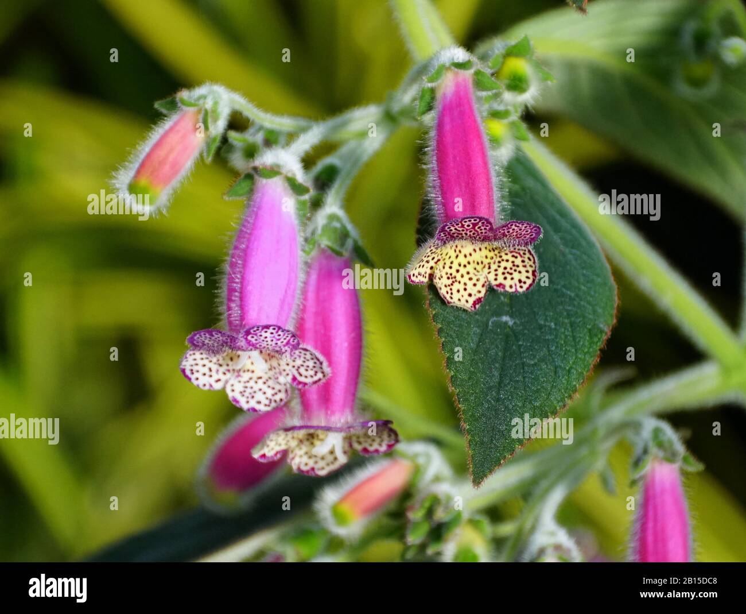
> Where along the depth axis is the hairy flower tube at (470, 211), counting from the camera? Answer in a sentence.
It's 18.4 cm away.
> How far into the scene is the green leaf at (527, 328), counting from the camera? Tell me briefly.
About 18.4 cm.
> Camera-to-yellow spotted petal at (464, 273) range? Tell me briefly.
18.4 cm from the camera.
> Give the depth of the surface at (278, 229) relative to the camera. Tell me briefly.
19.2 cm.
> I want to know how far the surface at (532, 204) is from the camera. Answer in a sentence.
The surface at (532, 204) sits about 19.9 cm away.
